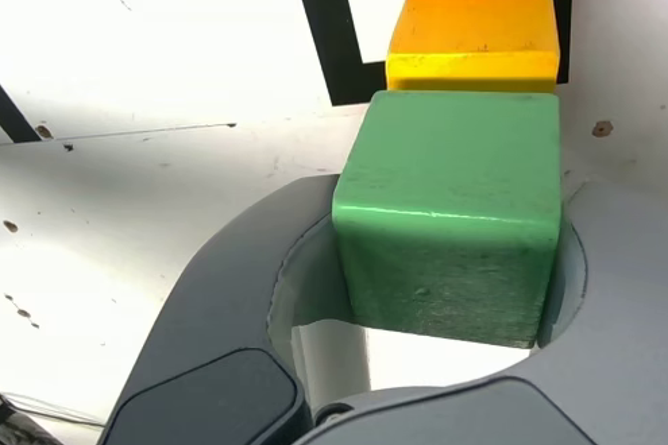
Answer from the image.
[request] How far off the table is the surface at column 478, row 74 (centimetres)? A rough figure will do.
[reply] 8 cm
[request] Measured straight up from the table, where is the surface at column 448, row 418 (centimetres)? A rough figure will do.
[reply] 17 cm
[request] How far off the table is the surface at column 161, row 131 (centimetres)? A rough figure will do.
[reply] 0 cm
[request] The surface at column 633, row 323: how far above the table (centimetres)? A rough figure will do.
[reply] 15 cm
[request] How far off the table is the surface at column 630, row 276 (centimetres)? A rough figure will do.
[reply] 14 cm
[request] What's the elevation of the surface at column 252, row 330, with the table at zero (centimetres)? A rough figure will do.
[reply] 16 cm
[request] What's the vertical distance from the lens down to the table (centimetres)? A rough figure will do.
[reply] 20 cm
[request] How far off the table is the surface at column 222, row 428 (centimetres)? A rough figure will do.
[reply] 17 cm
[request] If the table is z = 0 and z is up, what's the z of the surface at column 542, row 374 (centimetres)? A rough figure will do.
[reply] 16 cm
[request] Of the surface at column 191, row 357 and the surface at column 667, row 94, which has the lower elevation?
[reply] the surface at column 667, row 94
